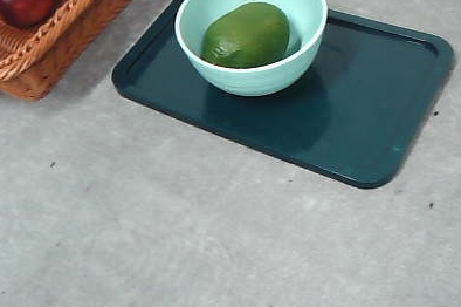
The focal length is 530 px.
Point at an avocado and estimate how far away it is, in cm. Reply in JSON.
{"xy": [249, 38], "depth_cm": 41.1}
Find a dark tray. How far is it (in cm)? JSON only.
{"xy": [348, 122], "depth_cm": 41.9}
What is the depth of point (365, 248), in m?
0.36
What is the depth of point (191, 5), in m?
0.43
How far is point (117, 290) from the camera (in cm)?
37.0
